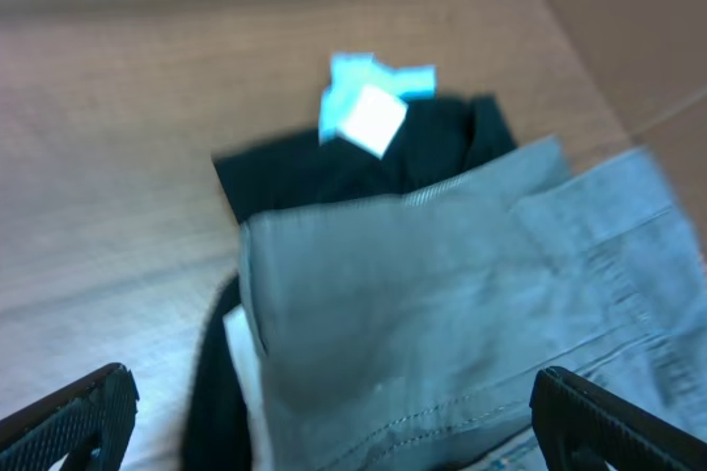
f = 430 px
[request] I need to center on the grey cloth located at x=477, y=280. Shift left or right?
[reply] Right
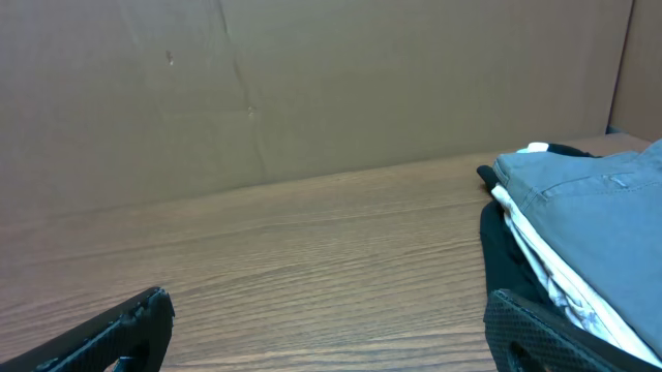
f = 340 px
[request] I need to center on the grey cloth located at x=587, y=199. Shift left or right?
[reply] Right
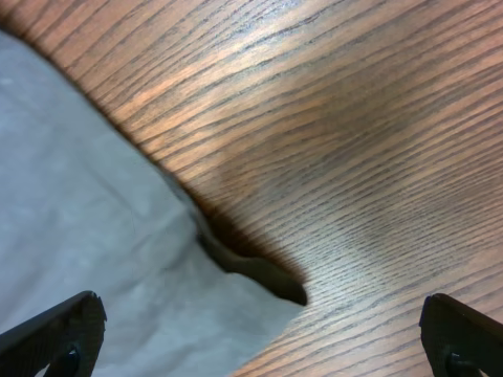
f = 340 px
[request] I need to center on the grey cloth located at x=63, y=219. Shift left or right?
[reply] Left
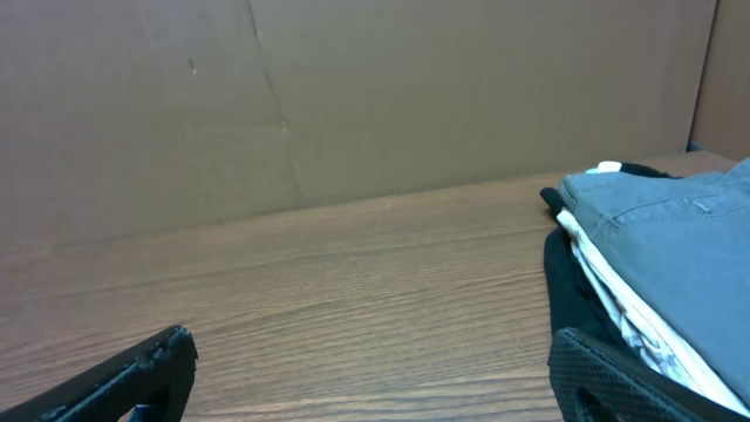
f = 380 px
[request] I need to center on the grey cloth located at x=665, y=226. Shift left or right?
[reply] Right
